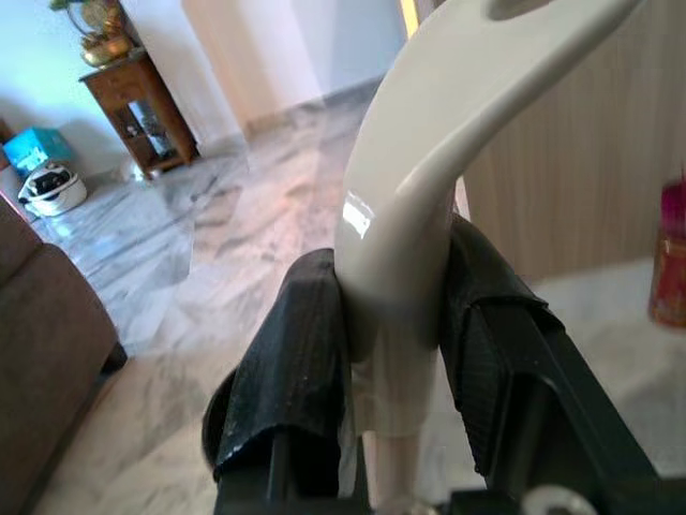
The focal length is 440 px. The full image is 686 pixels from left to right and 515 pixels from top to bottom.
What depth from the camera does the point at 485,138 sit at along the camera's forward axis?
5.8 centimetres

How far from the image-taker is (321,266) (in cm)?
8.0

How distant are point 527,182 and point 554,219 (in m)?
0.12

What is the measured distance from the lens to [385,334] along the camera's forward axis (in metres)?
0.08

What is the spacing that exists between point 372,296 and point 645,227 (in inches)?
42.99

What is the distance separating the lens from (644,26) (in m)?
0.75

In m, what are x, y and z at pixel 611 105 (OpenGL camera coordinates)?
(0.507, 0.277, -0.812)

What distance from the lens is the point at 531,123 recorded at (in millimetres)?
829

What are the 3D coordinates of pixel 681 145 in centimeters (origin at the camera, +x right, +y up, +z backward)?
(66.2, 21.0, -84.3)

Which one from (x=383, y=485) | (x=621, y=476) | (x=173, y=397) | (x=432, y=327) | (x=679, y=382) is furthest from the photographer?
(x=173, y=397)

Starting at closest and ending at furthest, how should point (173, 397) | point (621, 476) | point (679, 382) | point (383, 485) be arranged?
point (621, 476) < point (383, 485) < point (679, 382) < point (173, 397)

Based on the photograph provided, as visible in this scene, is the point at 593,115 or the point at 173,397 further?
the point at 173,397

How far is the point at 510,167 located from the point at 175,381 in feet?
3.45

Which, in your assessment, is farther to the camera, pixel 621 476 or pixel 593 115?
pixel 593 115

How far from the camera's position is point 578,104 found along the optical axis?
0.81 m

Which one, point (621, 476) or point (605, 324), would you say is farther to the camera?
point (605, 324)

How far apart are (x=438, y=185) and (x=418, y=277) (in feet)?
0.06

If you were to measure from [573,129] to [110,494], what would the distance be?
1.29 metres

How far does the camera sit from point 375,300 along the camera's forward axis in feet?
0.24

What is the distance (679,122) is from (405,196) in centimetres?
101.9

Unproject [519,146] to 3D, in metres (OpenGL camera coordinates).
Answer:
(0.348, 0.210, -0.852)

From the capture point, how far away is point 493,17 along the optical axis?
0.208 ft

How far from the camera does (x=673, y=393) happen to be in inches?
31.13
